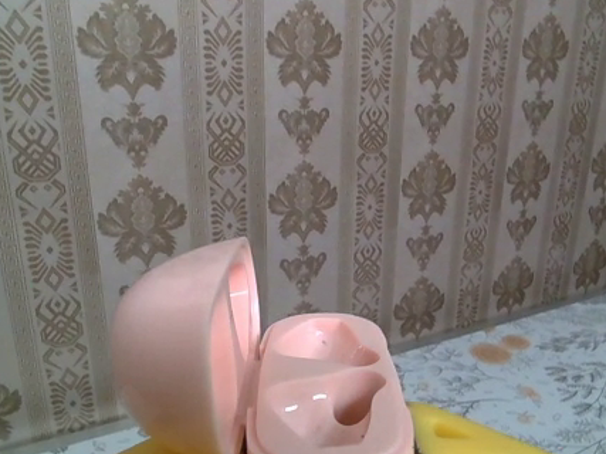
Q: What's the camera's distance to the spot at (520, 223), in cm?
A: about 63.7 centimeters
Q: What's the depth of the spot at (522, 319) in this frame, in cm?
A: about 62.0 centimeters
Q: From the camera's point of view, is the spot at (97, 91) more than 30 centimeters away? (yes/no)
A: yes
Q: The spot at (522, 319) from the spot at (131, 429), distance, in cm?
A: about 43.0 centimeters
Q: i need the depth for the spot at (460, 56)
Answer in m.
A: about 0.532 meters
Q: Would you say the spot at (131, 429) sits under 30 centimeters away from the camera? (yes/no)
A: no
